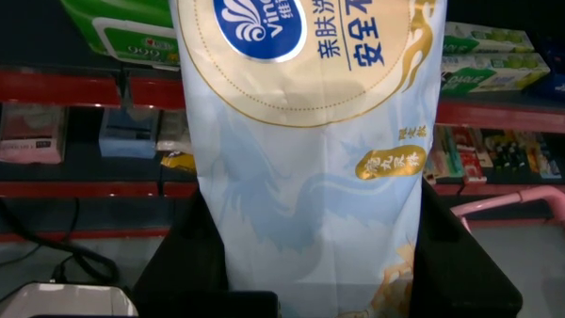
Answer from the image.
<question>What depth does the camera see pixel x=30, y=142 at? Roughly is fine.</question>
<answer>Roughly 67 cm</answer>
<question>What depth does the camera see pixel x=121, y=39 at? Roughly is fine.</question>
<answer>Roughly 31 cm</answer>
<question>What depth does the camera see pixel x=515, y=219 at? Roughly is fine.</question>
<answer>Roughly 129 cm</answer>
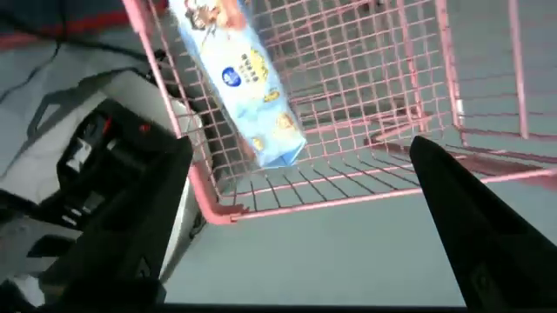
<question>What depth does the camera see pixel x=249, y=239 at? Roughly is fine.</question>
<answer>Roughly 117 cm</answer>
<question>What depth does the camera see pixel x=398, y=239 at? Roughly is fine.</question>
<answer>Roughly 112 cm</answer>
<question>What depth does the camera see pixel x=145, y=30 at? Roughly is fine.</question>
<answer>Roughly 32 cm</answer>
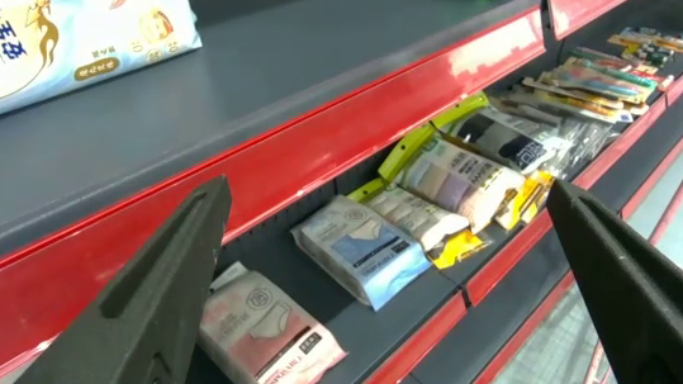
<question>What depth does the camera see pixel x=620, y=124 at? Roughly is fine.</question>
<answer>Roughly 96 cm</answer>
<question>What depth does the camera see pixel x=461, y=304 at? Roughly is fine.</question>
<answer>Roughly 64 cm</answer>
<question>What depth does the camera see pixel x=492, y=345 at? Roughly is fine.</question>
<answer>Roughly 96 cm</answer>
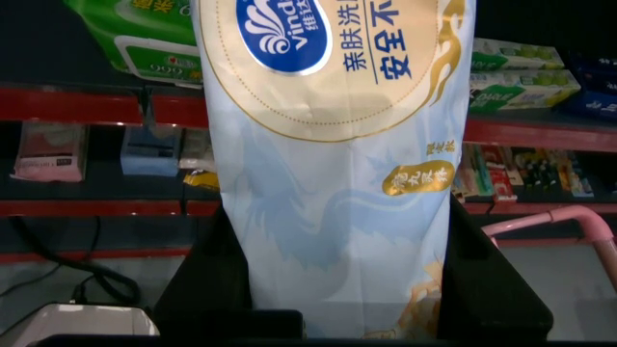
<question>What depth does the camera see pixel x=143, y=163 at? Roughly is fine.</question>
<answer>Roughly 72 cm</answer>
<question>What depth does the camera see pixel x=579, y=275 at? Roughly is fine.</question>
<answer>Roughly 145 cm</answer>
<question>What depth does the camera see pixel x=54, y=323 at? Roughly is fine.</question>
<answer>Roughly 89 cm</answer>
